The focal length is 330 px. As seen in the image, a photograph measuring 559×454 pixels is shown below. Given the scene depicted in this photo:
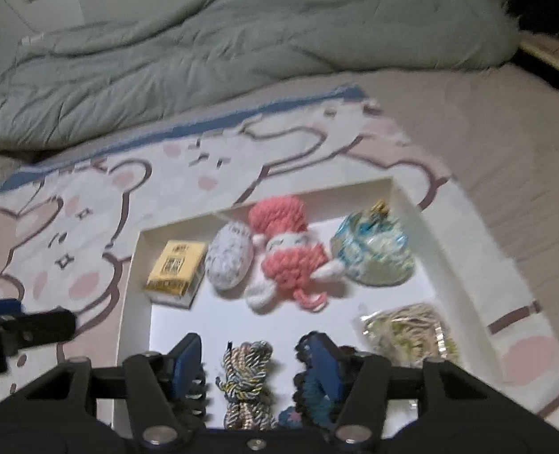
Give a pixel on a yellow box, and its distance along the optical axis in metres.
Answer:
(176,272), 0.349 metres

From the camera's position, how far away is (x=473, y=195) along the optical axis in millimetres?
442

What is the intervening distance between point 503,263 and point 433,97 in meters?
0.502

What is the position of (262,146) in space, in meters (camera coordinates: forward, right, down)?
(0.553, -0.027, -0.137)

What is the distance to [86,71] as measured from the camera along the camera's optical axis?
0.756 meters

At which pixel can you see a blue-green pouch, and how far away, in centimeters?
(375, 254), 33.1 centimeters

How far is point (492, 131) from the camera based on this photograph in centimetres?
55.4

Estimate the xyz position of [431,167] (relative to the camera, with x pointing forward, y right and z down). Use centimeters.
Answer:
(42.2, 21.1, -8.6)

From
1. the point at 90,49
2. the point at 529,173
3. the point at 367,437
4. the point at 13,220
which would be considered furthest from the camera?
the point at 90,49

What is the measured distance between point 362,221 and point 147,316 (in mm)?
265

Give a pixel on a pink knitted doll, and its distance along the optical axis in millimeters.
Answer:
(288,252), 315 millimeters

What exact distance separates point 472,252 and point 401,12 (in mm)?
846

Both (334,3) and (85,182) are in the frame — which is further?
(334,3)

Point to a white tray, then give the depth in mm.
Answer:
[137,261], 352 mm

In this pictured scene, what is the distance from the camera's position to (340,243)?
0.348 m

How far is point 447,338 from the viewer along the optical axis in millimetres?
244

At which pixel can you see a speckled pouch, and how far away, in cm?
(229, 256), 34.1 cm

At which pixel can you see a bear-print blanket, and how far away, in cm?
[75,217], 49.0 cm

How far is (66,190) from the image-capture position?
1.778ft

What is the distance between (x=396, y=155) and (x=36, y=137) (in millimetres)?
826

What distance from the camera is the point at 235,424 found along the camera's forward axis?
0.218m

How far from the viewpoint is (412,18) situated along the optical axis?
78.7 centimetres

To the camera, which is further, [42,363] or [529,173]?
[529,173]
